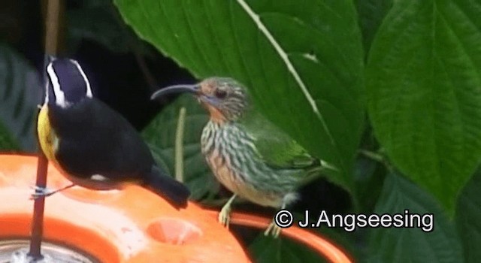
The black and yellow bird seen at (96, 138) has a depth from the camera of 735 millimeters.
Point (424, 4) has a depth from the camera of 892 millimeters.
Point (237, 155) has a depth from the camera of 1002 millimeters.
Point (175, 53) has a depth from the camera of 876 millimeters.
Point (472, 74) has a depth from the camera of 906 millimeters.
